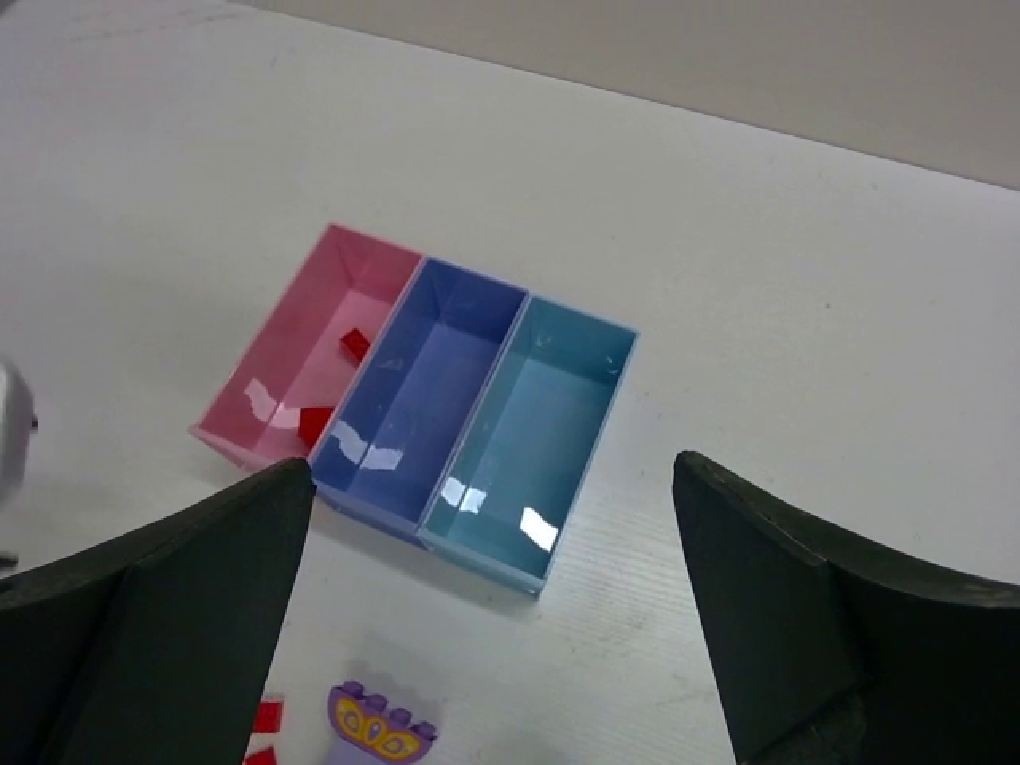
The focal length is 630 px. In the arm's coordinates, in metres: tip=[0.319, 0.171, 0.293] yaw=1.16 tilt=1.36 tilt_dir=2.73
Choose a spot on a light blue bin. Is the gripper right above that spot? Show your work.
Light blue bin: pixel (498, 517)
Going straight down, the gripper lands at: (510, 624)
Error right in the image ≈ -0.007 m
Error up in the image ≈ 0.066 m
Image right, in the arm's axes = (cos(yaw), sin(yaw)) = (cos(1.16), sin(1.16)) = (0.399, 0.917)
Image up, in the arm's axes = (-sin(yaw), cos(yaw)) = (-0.917, 0.399)
Move = error right × image right + error up × image up = -0.007 × (0.399, 0.917) + 0.066 × (-0.917, 0.399) = (-0.063, 0.020) m
Target = tip + move = (0.319, 0.171) + (-0.063, 0.020) = (0.256, 0.191) m
Distance to move = √((-0.063)² + 0.020²) = 0.066 m
Lined up (within 0.02 m)? 0.066 ≥ 0.02, so no
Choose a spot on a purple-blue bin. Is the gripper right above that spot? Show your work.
Purple-blue bin: pixel (380, 458)
Going straight down, the gripper lands at: (510, 624)
Error right in the image ≈ -0.087 m
Error up in the image ≈ 0.106 m
Image right, in the arm's axes = (cos(yaw), sin(yaw)) = (cos(1.16), sin(1.16)) = (0.399, 0.917)
Image up, in the arm's axes = (-sin(yaw), cos(yaw)) = (-0.917, 0.399)
Move = error right × image right + error up × image up = -0.087 × (0.399, 0.917) + 0.106 × (-0.917, 0.399) = (-0.132, -0.037) m
Target = tip + move = (0.319, 0.171) + (-0.132, -0.037) = (0.187, 0.134) m
Distance to move = √((-0.132)² + (-0.037)²) = 0.137 m
Lined up (within 0.02 m)? 0.137 ≥ 0.02, so no
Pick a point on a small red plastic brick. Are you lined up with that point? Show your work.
Small red plastic brick: pixel (353, 343)
Going straight down, the gripper lands at: (510, 624)
Error right in the image ≈ -0.109 m
Error up in the image ≈ 0.186 m
Image right, in the arm's axes = (cos(yaw), sin(yaw)) = (cos(1.16), sin(1.16)) = (0.399, 0.917)
Image up, in the arm's axes = (-sin(yaw), cos(yaw)) = (-0.917, 0.399)
Move = error right × image right + error up × image up = -0.109 × (0.399, 0.917) + 0.186 × (-0.917, 0.399) = (-0.214, -0.026) m
Target = tip + move = (0.319, 0.171) + (-0.214, -0.026) = (0.105, 0.145) m
Distance to move = √((-0.214)² + (-0.026)²) = 0.216 m
Lined up (within 0.02 m)? 0.216 ≥ 0.02, so no
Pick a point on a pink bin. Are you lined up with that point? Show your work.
Pink bin: pixel (348, 286)
Going straight down, the gripper lands at: (510, 624)
Error right in the image ≈ -0.121 m
Error up in the image ≈ 0.240 m
Image right, in the arm's axes = (cos(yaw), sin(yaw)) = (cos(1.16), sin(1.16)) = (0.399, 0.917)
Image up, in the arm's axes = (-sin(yaw), cos(yaw)) = (-0.917, 0.399)
Move = error right × image right + error up × image up = -0.121 × (0.399, 0.917) + 0.240 × (-0.917, 0.399) = (-0.268, -0.015) m
Target = tip + move = (0.319, 0.171) + (-0.268, -0.015) = (0.051, 0.156) m
Distance to move = √((-0.268)² + (-0.015)²) = 0.268 m
Lined up (within 0.02 m)? 0.268 ≥ 0.02, so no
